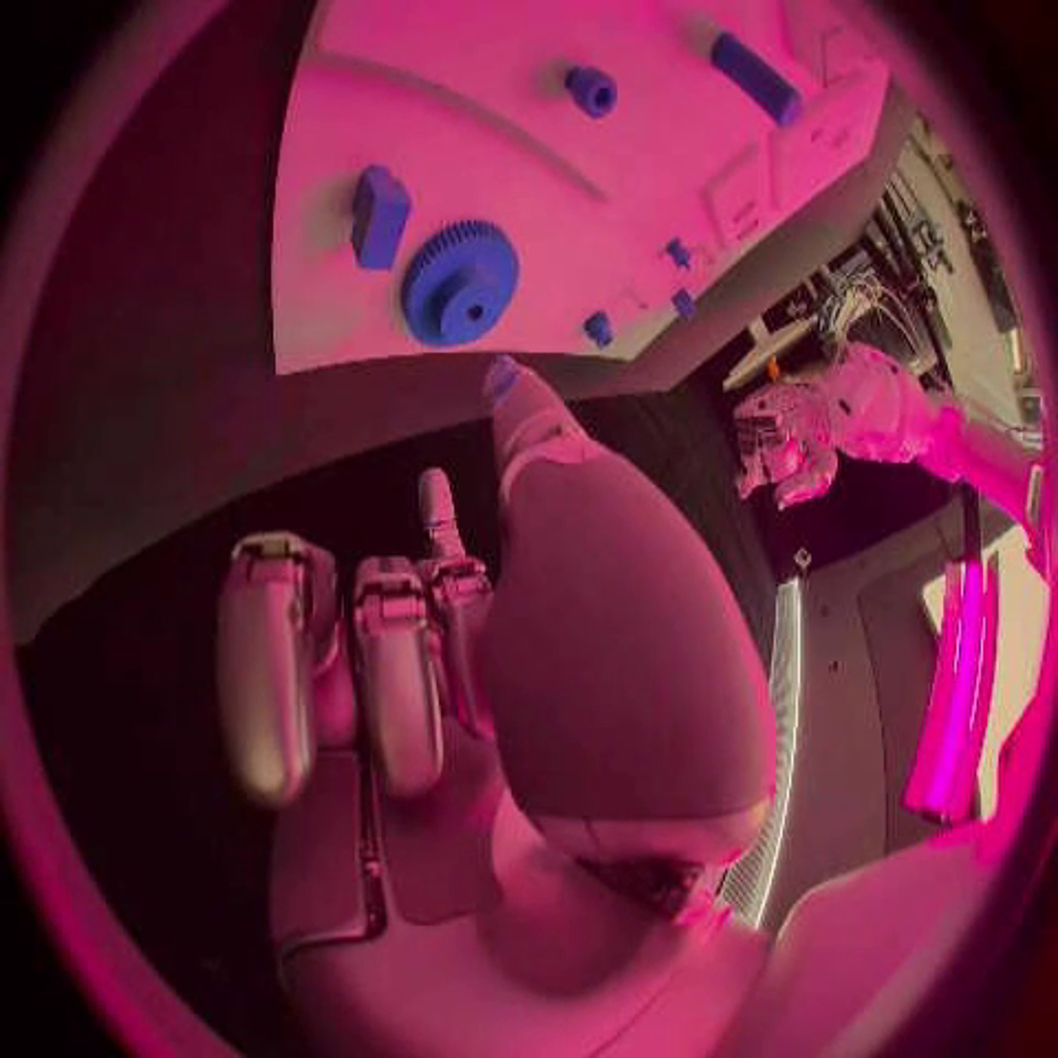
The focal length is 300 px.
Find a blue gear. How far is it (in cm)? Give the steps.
Position in the image: (463, 276)
Opposite edges: (459, 223), (459, 342)
Size in pixels = 342 − 223 = 119 px
True size ≈ 5.0 cm
Distance from the camera = focal length × true size ÷ size in pixels = 300 × 5.0 ÷ 119 = 12.6 cm
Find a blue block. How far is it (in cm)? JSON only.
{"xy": [375, 241], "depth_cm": 7.1}
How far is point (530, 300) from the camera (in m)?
0.182
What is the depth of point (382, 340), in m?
0.143
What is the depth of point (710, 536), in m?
1.381
